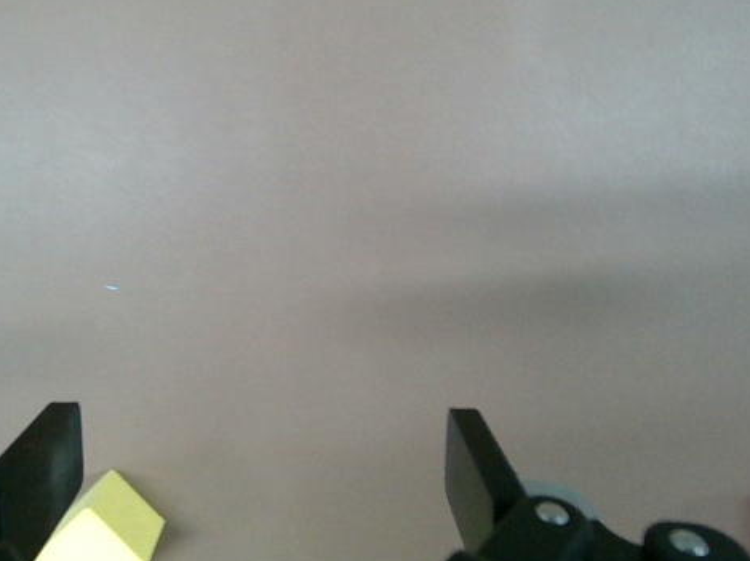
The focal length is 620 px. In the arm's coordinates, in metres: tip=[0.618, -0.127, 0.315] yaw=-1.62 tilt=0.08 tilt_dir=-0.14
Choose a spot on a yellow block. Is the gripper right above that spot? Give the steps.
Yellow block: at (104, 537)
Spot straight below the gripper: (289, 281)
Offset right in the image ≈ -0.133 m
Offset up in the image ≈ -0.171 m
Image right, in the arm's axes = (cos(yaw), sin(yaw)) = (cos(-1.62), sin(-1.62)) = (-0.049, -0.999)
Image up, in the arm's axes = (-sin(yaw), cos(yaw)) = (0.999, -0.049)
Move = offset right * image right + offset up * image up = -0.133 * (-0.049, -0.999) + (-0.171) * (0.999, -0.049) = (-0.164, 0.141) m
New position = tip + move = (0.618, -0.127) + (-0.164, 0.141) = (0.454, 0.014) m
Distance to move = sqrt((-0.164)^2 + 0.141^2) = 0.216 m
Lined up (within 0.02 m)? 0.216 >= 0.02, so no
